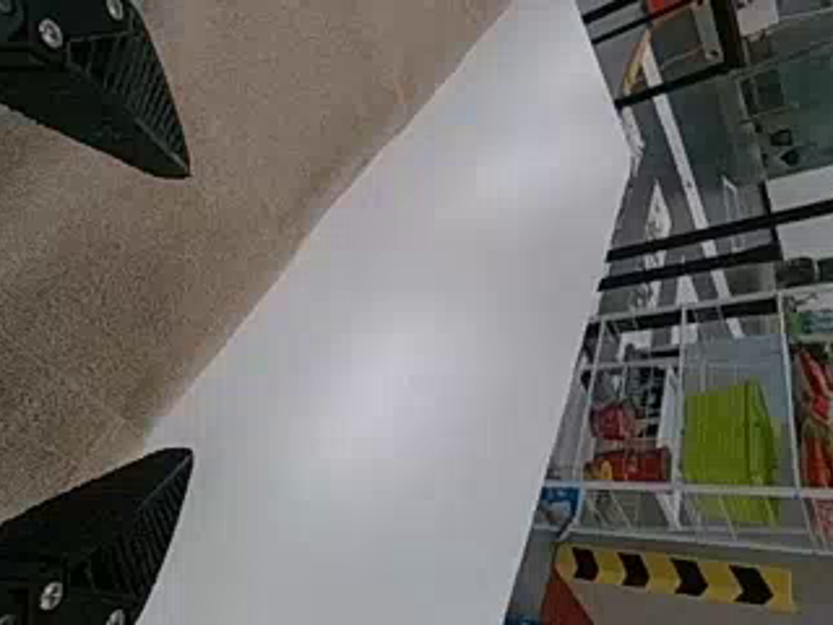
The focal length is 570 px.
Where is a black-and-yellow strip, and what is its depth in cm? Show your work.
Location: (751, 584)
Edges: (557, 557), (791, 591)
Size in the image = √((791 − 557)² + (591 − 557)²) = 236 px
Physical size ≈ 78.5 cm
Depth = focal length × physical size ÷ size in the image = 570 × 78.5 ÷ 236 = 189.6 cm
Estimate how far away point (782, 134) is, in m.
9.577
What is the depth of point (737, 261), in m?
2.353
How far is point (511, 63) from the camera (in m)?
0.677
